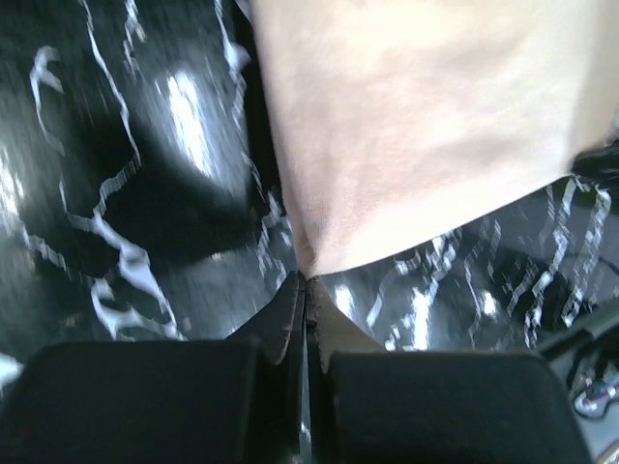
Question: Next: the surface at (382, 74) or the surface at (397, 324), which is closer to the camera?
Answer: The surface at (382, 74)

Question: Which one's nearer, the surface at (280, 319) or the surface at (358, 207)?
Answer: The surface at (280, 319)

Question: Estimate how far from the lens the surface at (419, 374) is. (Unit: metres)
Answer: ~0.033 m

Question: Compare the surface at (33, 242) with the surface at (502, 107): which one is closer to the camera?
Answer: The surface at (33, 242)

